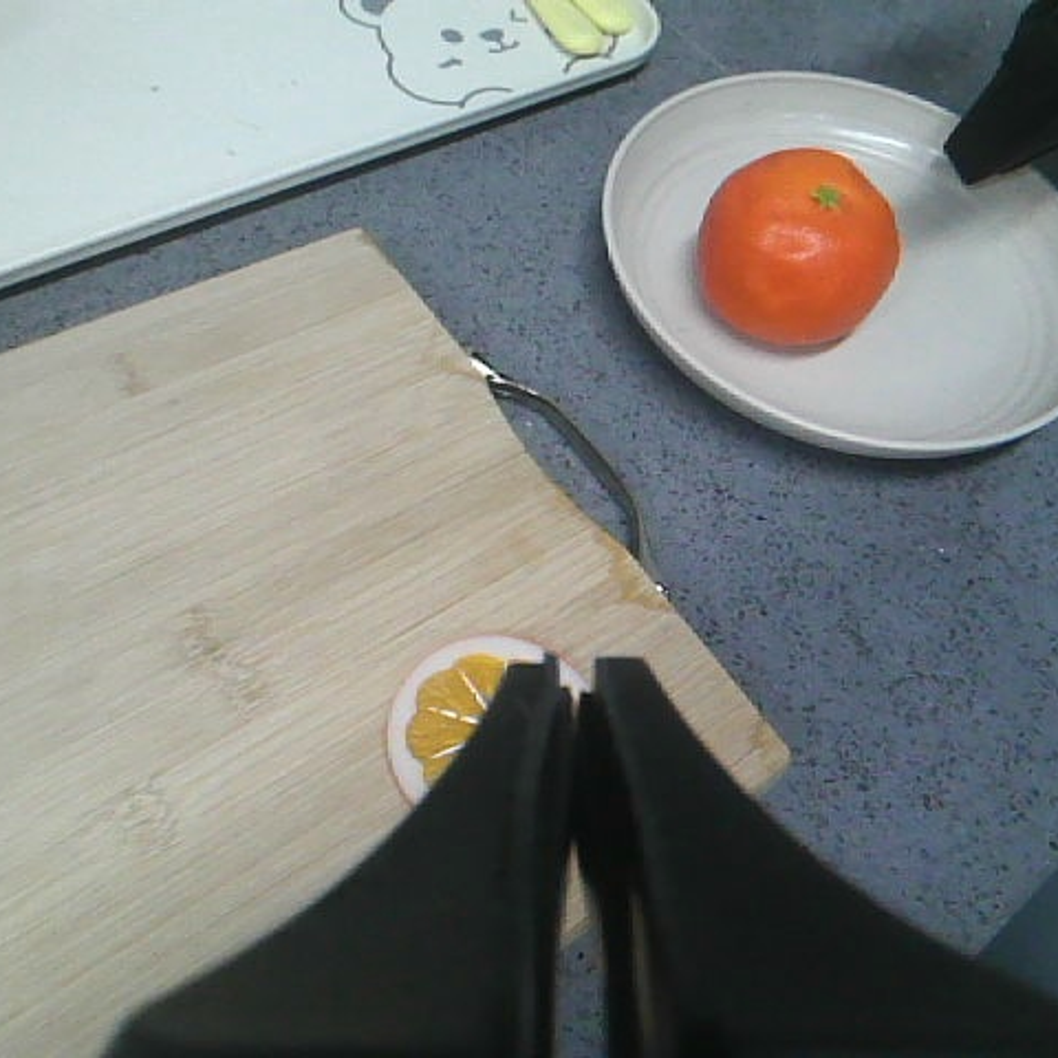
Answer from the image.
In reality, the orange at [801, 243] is 2.8 in wide.
